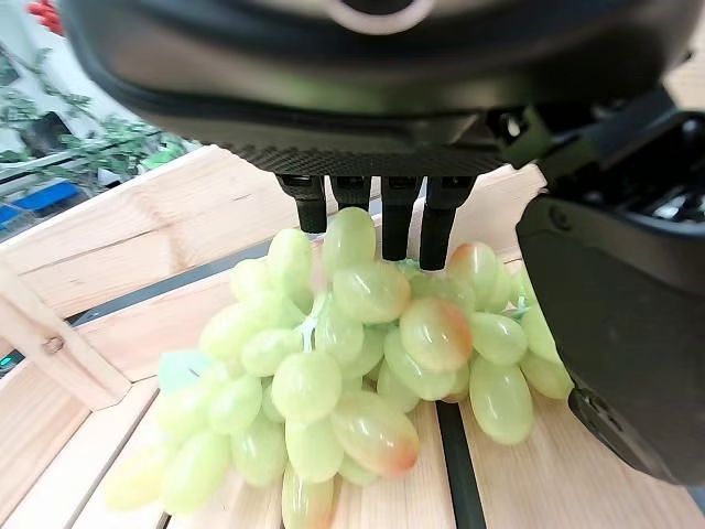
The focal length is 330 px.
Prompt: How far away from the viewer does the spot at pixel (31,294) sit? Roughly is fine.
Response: 24cm

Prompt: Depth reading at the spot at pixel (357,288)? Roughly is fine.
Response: 11cm

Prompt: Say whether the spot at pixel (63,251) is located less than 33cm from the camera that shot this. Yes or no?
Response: Yes

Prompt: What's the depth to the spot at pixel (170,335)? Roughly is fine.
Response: 26cm

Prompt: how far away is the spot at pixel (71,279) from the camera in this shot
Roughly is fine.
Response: 24cm

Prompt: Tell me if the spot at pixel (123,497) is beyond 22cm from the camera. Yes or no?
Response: No

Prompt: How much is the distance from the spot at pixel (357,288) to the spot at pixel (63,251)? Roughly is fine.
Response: 23cm

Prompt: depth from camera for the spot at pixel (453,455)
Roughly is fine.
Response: 14cm

